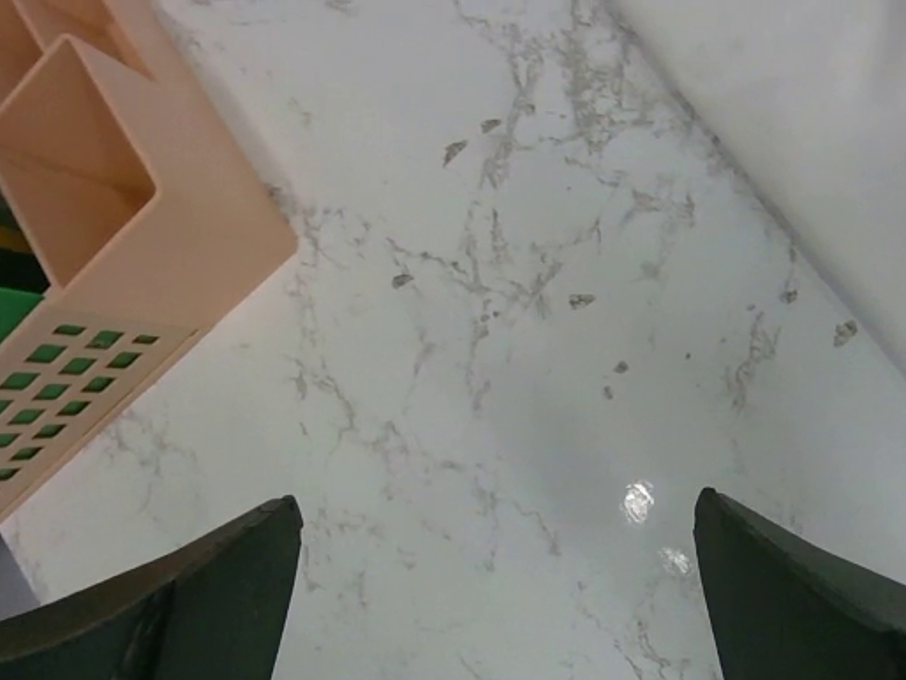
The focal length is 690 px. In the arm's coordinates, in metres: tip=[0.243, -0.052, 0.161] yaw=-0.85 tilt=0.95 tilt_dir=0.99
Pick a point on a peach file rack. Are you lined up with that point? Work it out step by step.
Peach file rack: pixel (152, 226)
Where the gripper would land if lowered vertically: (621, 473)
Offset right in the image ≈ -0.165 m
Offset up in the image ≈ 0.097 m
Image right, in the arm's axes = (cos(yaw), sin(yaw)) = (cos(-0.85), sin(-0.85)) = (0.660, -0.751)
Image up, in the arm's axes = (-sin(yaw), cos(yaw)) = (0.751, 0.660)
Move = offset right × image right + offset up × image up = -0.165 × (0.660, -0.751) + 0.097 × (0.751, 0.660) = (-0.036, 0.188) m
Goal = tip + move = (0.243, -0.052) + (-0.036, 0.188) = (0.207, 0.136) m
Distance to move = √((-0.036)² + 0.188²) = 0.191 m
Lined up (within 0.02 m)? 0.191 ≥ 0.02, so no
